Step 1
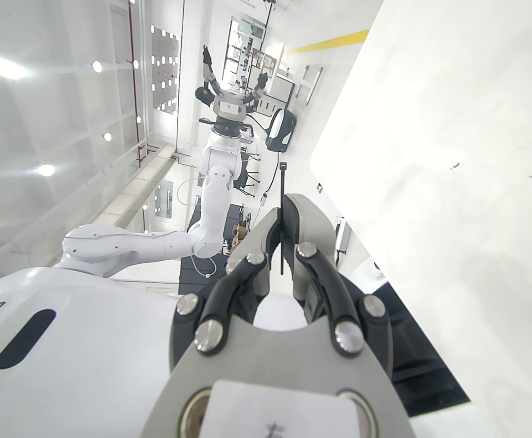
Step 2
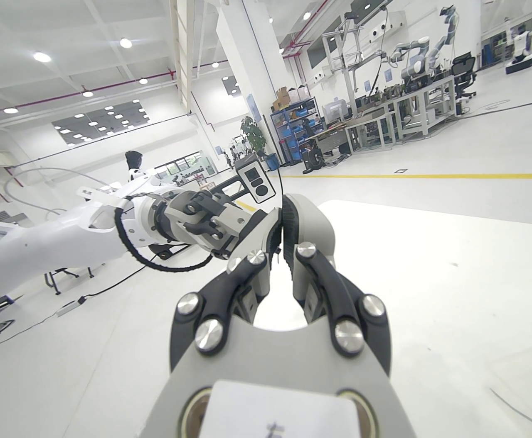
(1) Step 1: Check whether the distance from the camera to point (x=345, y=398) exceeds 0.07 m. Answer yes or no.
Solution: no
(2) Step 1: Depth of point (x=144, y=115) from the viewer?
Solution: About 6.43 m from the camera.
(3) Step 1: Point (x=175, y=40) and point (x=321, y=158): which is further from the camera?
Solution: Point (x=175, y=40), I'd say.
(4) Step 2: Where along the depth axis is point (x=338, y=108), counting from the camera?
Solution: The depth is 4.00 m.
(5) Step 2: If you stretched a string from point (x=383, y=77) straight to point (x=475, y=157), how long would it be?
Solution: About 3.04 m.
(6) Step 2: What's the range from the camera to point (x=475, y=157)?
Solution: 2.06 m.
